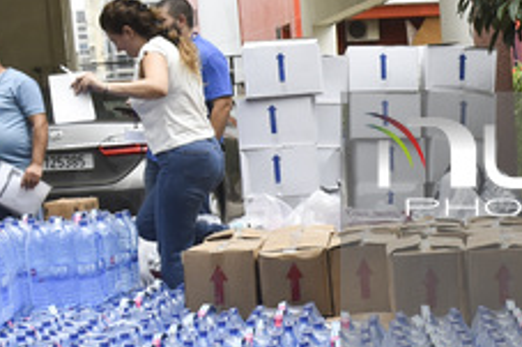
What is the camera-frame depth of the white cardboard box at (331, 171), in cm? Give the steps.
Edges: (329, 147), (330, 191)
Actual span across the line of sight ≈ 33.7 cm
Span in the image = √((330 - 329)² + (191 - 147)²) = 44 px
Focal length ≈ 1290 px
Depth = focal length × actual span / span in the image = 1290 × 33.7 / 44 = 988.0 cm
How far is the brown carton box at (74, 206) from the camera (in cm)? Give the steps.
Edges: (43, 209), (99, 206)
Actual span across the line of sight ≈ 34.3 cm
Span in the image = √((99 - 43)² + (209 - 206)²) = 56 px
Depth = focal length × actual span / span in the image = 1290 × 34.3 / 56 = 790.1 cm
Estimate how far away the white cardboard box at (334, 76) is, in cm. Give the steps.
Edges: (337, 55), (331, 102)
Actual span across the line of sight ≈ 37.7 cm
Span in the image = √((337 - 331)² + (102 - 55)²) = 47 px
Depth = focal length × actual span / span in the image = 1290 × 37.7 / 47 = 1034.7 cm
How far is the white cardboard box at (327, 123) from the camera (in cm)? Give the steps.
Edges: (327, 96), (326, 147)
Actual span across the line of sight ≈ 39.1 cm
Span in the image = √((327 - 326)² + (147 - 96)²) = 51 px
Depth = focal length × actual span / span in the image = 1290 × 39.1 / 51 = 989.0 cm
